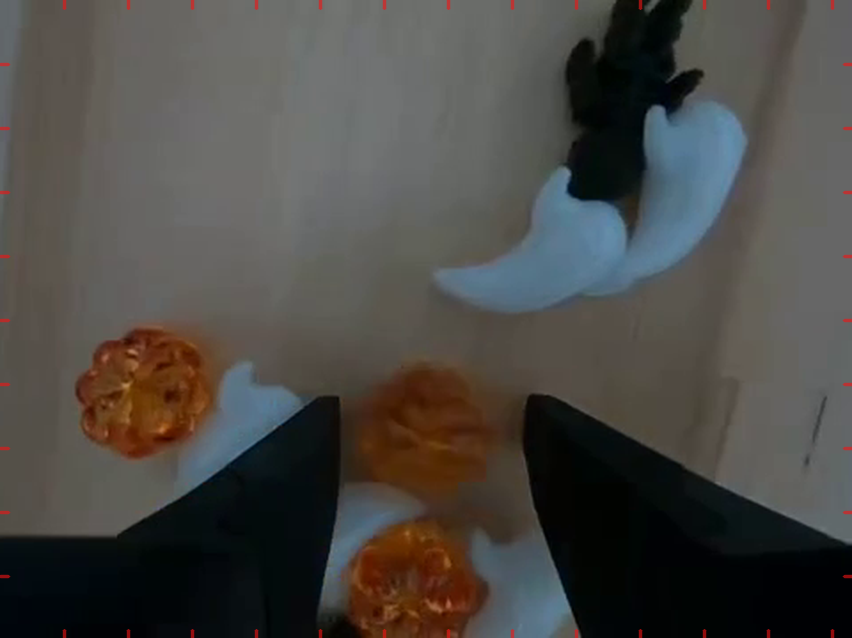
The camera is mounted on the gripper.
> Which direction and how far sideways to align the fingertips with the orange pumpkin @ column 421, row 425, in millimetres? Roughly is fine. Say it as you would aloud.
left by two millimetres
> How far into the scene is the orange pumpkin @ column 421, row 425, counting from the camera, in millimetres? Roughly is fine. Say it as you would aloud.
one hundred five millimetres
